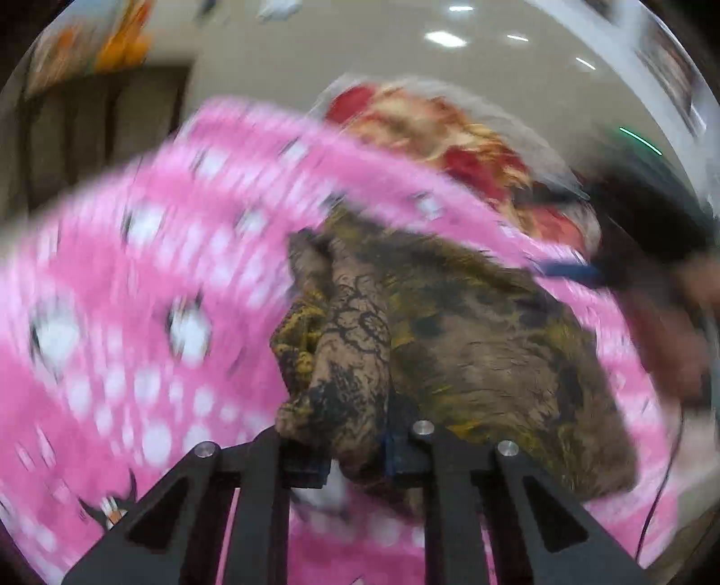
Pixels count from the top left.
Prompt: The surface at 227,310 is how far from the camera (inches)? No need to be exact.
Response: 7 in

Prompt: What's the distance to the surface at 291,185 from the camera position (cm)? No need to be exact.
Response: 31 cm

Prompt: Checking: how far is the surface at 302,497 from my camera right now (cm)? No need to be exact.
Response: 12 cm

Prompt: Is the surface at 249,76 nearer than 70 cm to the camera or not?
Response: No

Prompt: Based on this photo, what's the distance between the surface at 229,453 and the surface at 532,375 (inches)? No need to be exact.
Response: 10 in

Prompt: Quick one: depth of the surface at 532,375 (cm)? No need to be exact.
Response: 21 cm

